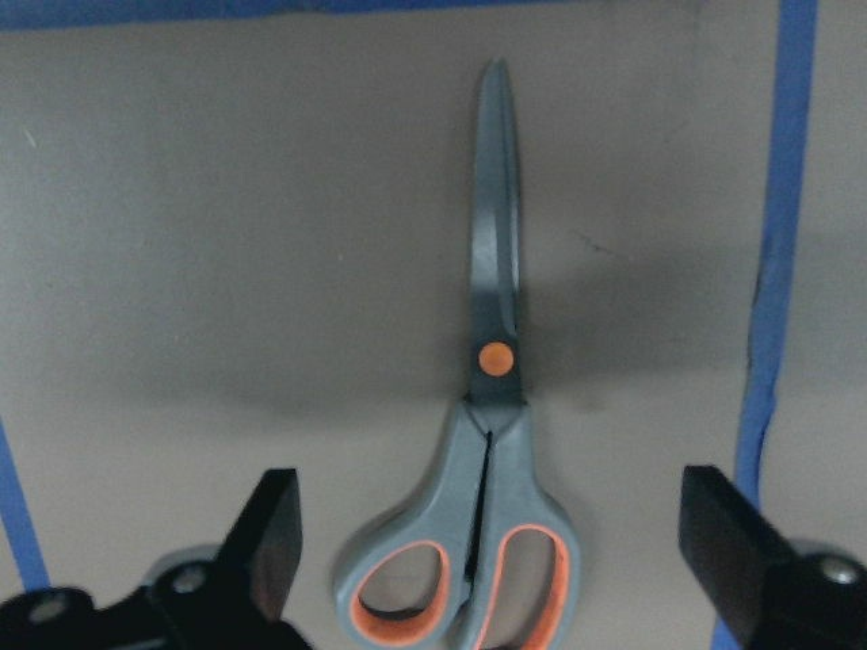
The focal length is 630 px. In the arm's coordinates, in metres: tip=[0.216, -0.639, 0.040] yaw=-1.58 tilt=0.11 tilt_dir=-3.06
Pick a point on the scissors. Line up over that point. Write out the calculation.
Scissors: pixel (495, 358)
Where the gripper would land: (483, 410)
Offset right in the picture ≈ 0.004 m
Offset up in the picture ≈ 0.018 m
Picture right, in the arm's axes = (cos(yaw), sin(yaw)) = (cos(-1.58), sin(-1.58)) = (-0.009, -1.000)
Picture up, in the arm's axes = (-sin(yaw), cos(yaw)) = (1.000, -0.009)
Move = offset right · picture right + offset up · picture up = 0.004 · (-0.009, -1.000) + 0.018 · (1.000, -0.009) = (0.018, -0.004) m
New position = tip + move = (0.216, -0.639) + (0.018, -0.004) = (0.234, -0.643) m
Distance to move = √(0.018² + (-0.004)²) = 0.018 m
Already lined up (within 0.02 m)? 0.018 < 0.02, so yes
